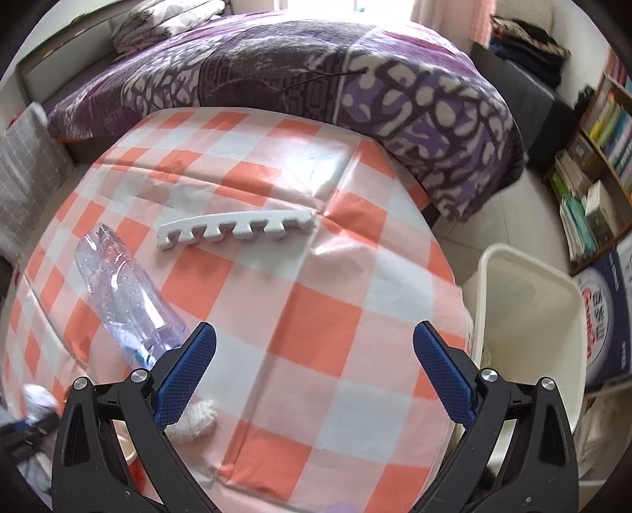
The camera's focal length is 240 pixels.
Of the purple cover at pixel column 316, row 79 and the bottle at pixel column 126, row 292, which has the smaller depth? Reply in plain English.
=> In the depth comparison of the purple cover at pixel column 316, row 79 and the bottle at pixel column 126, row 292, the closer one is the bottle.
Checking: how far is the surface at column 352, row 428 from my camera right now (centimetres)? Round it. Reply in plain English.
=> In this image, the depth of the surface at column 352, row 428 is roughly 14 cm.
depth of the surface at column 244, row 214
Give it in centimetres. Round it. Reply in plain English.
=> From the lens, the surface at column 244, row 214 is about 20 cm away.
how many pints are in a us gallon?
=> 8 pints
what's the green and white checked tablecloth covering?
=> it's actually orange and white, and it covers a table
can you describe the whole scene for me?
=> a table with an orange and white checked cover sits in a bedroom, with a clear bottle, a white notched strip and a crumpled white wad on it. behind it is a bed with a purple patterned cover, and on the right there's an off-white bin and a shelf of books. two dark gripper fingers with blue pads reach in from the bottom.
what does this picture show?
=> a robot gripper with blue pads over a checked tablecloth holding a clear plastic bottle and a white notched strip, with a bed behind it.
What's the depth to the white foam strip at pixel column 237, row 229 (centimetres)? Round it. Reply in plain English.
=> Seen from the camera, the white foam strip at pixel column 237, row 229 lies at a depth of 19 cm.
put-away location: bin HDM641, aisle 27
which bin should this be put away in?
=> bin HDM641
